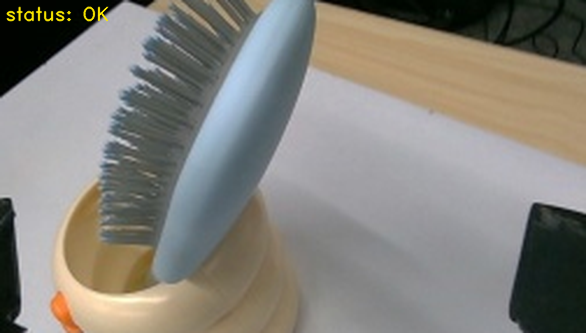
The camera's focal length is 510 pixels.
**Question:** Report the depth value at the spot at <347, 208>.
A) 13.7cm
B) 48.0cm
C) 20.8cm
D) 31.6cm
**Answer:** D)

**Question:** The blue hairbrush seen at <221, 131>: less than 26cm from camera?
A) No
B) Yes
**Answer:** B)

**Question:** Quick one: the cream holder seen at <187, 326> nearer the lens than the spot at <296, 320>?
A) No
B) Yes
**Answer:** B)

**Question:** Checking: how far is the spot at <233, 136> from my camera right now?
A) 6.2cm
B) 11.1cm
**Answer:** B)

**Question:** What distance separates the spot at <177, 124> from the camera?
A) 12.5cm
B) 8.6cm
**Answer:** A)

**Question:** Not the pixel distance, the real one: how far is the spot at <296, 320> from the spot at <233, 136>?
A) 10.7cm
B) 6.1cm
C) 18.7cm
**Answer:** C)

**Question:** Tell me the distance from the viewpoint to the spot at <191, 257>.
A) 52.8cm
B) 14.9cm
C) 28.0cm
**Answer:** B)

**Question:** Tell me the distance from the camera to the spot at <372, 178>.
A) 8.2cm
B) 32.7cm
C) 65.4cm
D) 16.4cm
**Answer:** B)

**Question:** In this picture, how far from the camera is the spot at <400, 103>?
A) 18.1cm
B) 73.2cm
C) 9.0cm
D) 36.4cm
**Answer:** D)

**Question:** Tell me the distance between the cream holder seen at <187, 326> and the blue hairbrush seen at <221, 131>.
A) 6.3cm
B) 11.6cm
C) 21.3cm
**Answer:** B)

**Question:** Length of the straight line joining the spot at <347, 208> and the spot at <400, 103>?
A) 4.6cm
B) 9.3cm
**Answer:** B)

